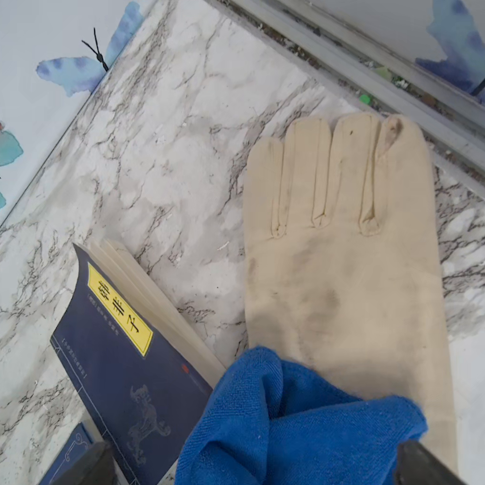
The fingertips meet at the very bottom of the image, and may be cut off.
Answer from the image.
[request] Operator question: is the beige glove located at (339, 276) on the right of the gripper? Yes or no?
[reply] Yes.
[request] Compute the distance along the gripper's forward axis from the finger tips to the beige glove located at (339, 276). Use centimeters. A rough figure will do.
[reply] About 14 cm.
